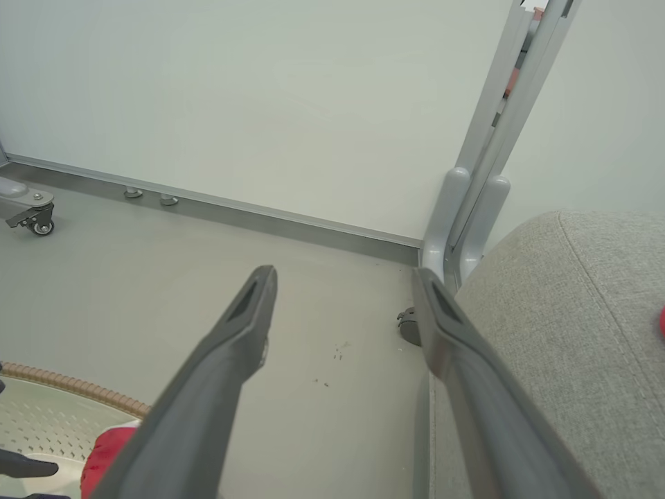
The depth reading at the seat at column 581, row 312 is 8 in.
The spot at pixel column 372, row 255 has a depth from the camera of 28 in.
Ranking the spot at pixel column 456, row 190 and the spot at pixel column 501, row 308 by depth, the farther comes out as the spot at pixel column 456, row 190.
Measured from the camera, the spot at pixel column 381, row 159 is 23 in away.
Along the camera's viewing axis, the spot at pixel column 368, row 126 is 22 in out.
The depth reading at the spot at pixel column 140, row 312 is 21 in.
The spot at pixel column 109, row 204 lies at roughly 29 in from the camera.
